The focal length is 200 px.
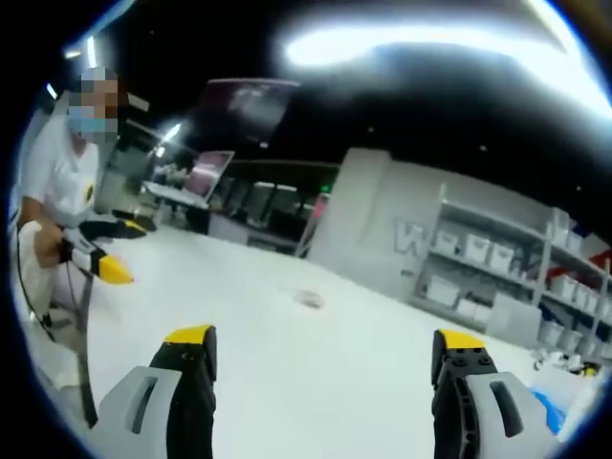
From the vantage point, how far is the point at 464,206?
180.9 centimetres

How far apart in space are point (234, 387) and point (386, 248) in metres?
2.811

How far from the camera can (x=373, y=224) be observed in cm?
291.8

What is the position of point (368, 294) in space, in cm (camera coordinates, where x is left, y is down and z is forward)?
(-25.8, 28.6, 99.2)

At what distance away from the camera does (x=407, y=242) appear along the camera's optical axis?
8.664 feet

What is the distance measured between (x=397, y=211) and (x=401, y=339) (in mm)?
2612

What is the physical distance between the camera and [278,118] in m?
0.702

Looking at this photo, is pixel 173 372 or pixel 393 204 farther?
pixel 393 204

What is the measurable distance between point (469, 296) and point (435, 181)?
1.731 meters

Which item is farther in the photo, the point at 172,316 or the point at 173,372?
the point at 172,316

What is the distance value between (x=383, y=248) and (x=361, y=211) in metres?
0.607

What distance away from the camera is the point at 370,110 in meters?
2.343

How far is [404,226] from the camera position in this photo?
271.0 centimetres

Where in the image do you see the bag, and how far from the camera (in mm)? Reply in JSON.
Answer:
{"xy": [309, 299], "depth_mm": 517}

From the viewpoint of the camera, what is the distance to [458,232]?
87.57 inches

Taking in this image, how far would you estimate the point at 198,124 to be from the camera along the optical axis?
74.4 centimetres

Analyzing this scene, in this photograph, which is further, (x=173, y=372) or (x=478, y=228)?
(x=478, y=228)

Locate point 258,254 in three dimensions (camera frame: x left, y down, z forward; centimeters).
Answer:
(27.5, 7.9, 91.9)
